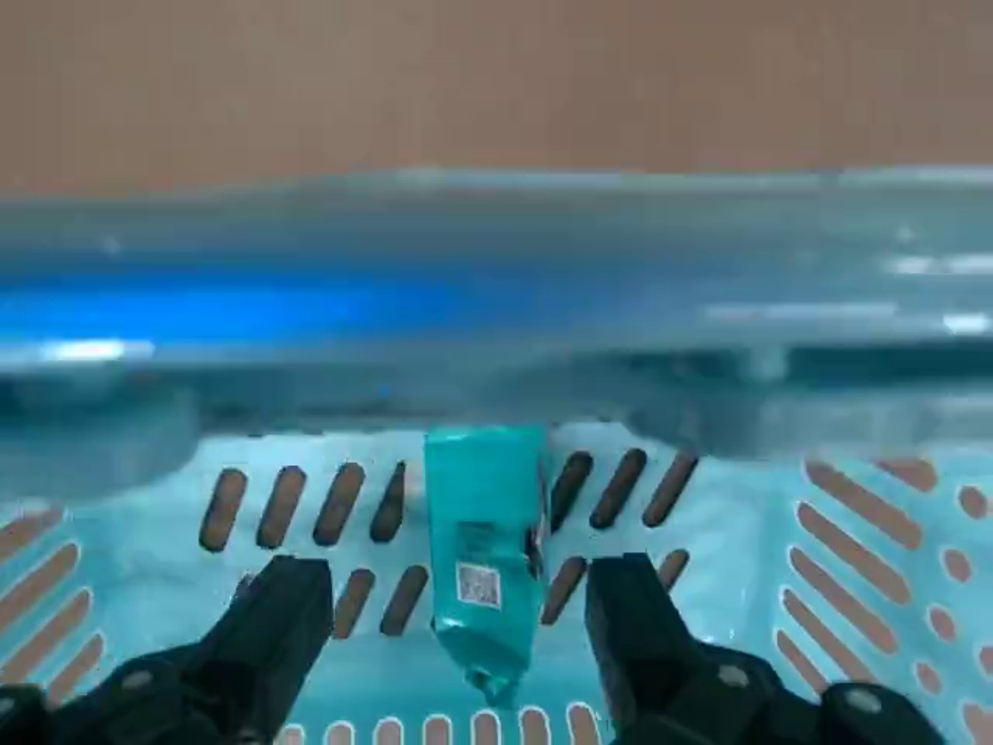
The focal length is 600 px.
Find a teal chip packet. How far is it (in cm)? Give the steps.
Location: (484, 472)
Opposite edges: (432, 567), (542, 567)
Span in the image = 542 − 432 = 110 px
Actual span ≈ 3.7 cm
Depth = focal length × actual span ÷ span in the image = 600 × 3.7 ÷ 110 = 20.2 cm
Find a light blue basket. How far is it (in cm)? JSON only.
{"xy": [152, 585], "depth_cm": 23.4}
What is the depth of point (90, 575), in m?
0.21
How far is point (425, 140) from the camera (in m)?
0.20
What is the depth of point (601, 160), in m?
0.20
